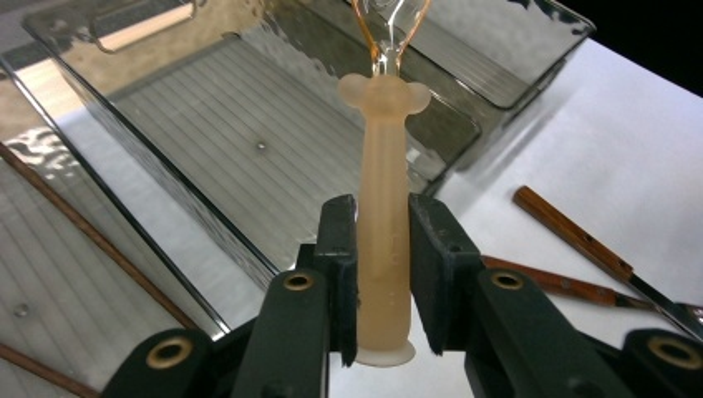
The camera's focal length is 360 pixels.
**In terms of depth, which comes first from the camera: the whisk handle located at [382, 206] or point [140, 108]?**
The whisk handle located at [382, 206]

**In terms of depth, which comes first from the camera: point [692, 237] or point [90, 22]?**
Point [90, 22]

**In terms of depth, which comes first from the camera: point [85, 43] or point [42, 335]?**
Point [42, 335]

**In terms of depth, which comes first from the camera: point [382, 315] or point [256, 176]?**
Point [382, 315]

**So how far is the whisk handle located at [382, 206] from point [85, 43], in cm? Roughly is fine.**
29 centimeters

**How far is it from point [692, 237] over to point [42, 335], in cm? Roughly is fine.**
46 centimeters

